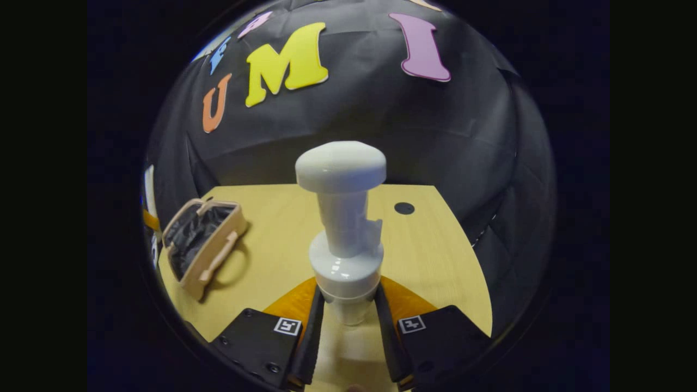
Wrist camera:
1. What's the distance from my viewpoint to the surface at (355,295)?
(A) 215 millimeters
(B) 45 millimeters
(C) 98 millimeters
C
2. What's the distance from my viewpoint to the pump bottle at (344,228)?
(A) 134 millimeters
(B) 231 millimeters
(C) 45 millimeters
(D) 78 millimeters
D
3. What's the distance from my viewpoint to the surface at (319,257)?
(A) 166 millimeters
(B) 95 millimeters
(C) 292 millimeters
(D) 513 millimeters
B
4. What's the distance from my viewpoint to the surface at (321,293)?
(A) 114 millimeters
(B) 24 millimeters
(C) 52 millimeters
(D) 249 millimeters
A
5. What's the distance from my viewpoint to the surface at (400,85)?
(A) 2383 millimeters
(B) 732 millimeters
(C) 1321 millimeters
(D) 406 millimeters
D
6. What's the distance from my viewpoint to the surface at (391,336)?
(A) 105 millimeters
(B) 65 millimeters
B
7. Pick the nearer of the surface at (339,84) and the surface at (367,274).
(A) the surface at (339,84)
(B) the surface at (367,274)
B
